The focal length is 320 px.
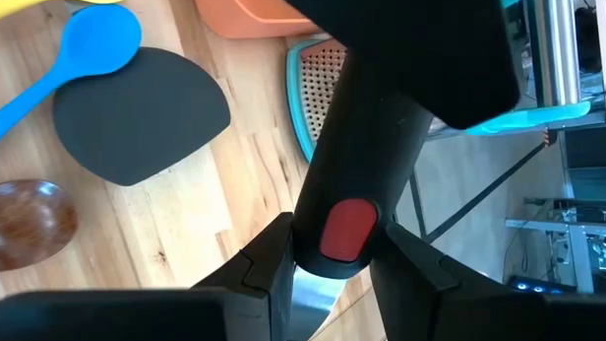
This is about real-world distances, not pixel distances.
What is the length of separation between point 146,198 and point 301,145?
17.3 centimetres

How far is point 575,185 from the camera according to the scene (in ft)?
12.252

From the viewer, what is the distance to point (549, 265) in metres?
3.114

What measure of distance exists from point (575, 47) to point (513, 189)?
3.525 meters

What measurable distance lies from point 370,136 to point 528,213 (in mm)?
4090

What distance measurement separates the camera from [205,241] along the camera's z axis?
12.24 inches

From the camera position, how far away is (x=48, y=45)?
23.9 centimetres

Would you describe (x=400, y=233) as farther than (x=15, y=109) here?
No

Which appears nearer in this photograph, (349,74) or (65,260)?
(349,74)

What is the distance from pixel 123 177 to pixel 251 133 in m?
0.146

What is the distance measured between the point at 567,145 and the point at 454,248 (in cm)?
254.6

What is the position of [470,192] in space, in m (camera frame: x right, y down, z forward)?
(1.359, 0.179, 2.590)

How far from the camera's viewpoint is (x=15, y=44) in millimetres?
227

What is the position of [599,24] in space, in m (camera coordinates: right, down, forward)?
(1.955, -0.963, 2.119)

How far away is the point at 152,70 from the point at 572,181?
4803mm

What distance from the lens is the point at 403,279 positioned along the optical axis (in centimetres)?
7.2

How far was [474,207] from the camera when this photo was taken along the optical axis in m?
2.615

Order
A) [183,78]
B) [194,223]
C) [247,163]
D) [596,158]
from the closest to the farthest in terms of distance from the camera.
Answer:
[183,78]
[194,223]
[247,163]
[596,158]

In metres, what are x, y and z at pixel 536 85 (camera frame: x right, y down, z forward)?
(0.171, -0.062, 0.233)

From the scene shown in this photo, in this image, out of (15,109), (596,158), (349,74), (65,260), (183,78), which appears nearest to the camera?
(349,74)

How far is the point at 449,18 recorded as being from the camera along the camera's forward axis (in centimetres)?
4.6

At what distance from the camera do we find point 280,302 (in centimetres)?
7.4

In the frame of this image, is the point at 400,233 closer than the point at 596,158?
Yes
